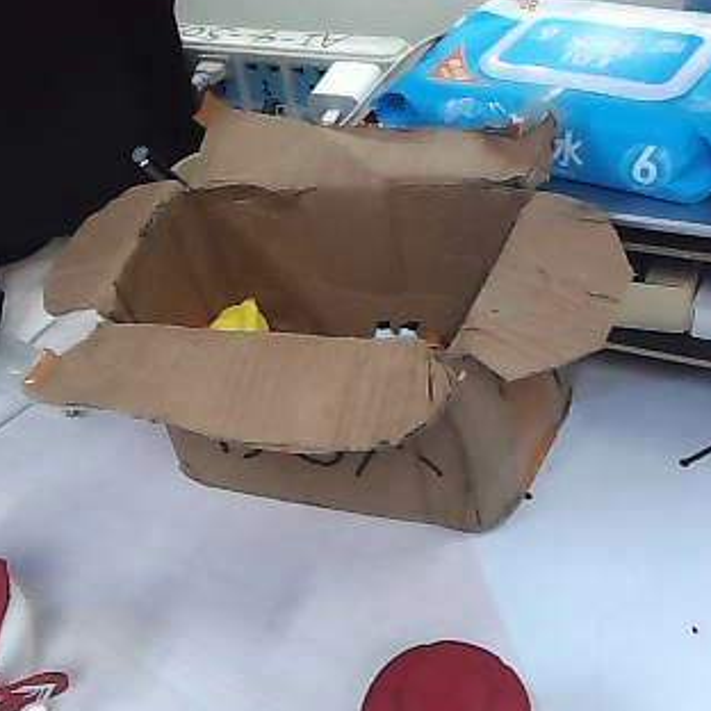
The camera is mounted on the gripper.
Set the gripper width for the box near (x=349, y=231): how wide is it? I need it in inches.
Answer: 7.9 in, roughly.
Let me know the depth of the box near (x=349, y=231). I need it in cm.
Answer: 54.7 cm, roughly.
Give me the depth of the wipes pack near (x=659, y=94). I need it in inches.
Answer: Roughly 20.2 in.
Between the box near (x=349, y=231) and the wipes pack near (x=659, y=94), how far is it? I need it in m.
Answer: Just about 0.167 m.
